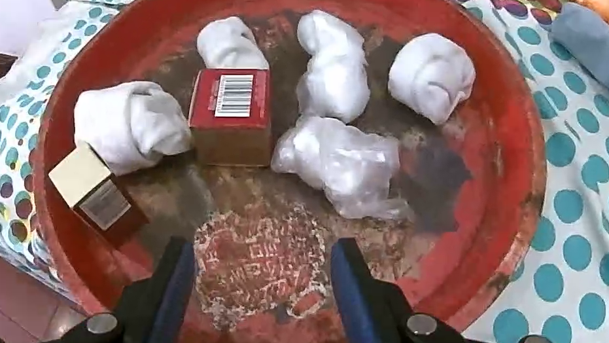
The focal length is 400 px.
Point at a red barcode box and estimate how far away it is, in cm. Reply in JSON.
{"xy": [229, 116], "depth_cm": 22.1}
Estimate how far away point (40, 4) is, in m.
0.87
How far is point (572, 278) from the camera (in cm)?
18.2
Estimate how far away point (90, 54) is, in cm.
28.2
